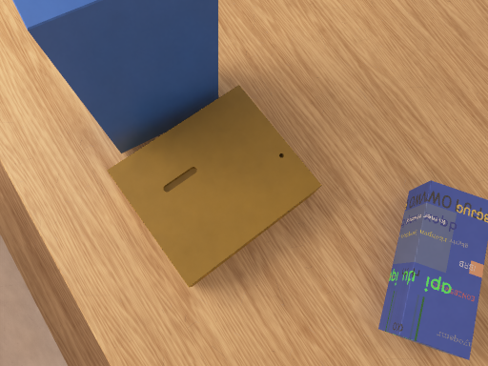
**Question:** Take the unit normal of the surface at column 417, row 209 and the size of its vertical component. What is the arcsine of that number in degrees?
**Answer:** Approx. 0 deg.

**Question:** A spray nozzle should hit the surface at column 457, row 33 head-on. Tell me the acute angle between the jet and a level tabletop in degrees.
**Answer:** Approx. 90 deg.

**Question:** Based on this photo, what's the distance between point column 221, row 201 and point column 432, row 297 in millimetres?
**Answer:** Approx. 223 millimetres.

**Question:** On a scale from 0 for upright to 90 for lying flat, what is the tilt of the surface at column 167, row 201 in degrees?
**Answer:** Approx. 90 deg.

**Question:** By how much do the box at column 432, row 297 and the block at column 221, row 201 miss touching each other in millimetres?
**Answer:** Approx. 107 millimetres.

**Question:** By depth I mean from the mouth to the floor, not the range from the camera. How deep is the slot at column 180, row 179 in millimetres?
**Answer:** Approx. 5 millimetres.

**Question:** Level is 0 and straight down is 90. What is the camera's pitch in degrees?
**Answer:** Approx. 74 deg.

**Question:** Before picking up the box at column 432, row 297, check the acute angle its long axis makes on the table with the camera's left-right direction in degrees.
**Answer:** Approx. 71 deg.

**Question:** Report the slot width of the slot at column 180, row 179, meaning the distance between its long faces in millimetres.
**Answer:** Approx. 7 millimetres.

